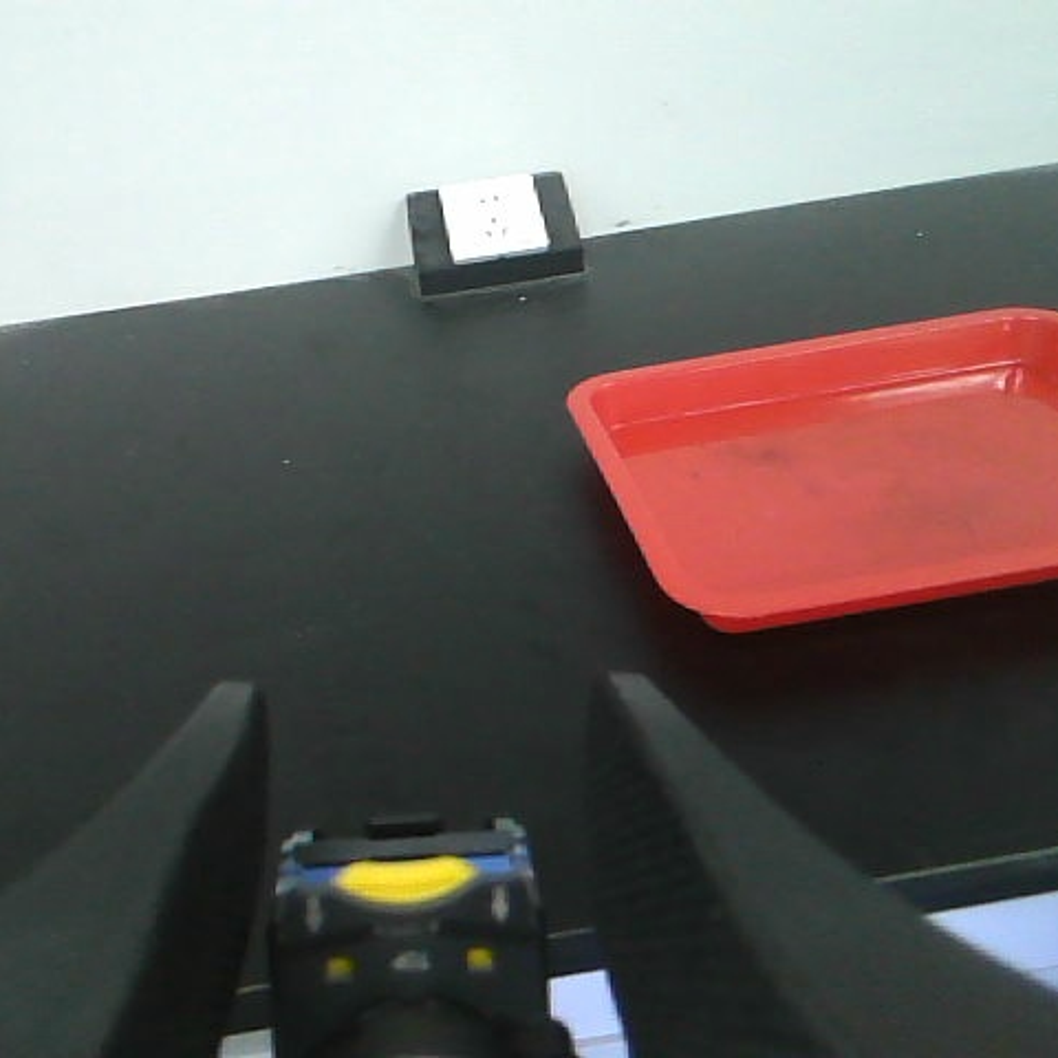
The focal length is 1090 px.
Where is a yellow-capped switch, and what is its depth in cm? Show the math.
Pixel: (400, 882)
Endpoints: (336, 885), (472, 877)
Apparent size = √((472 − 336)² + (885 − 877)²) = 136 px
Real size ≈ 1.4 cm
Distance from the camera = focal length × real size ÷ apparent size = 1090 × 1.4 ÷ 136 = 11.2 cm
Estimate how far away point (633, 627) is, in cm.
53.8
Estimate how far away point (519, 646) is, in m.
0.536
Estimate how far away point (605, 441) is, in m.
0.634
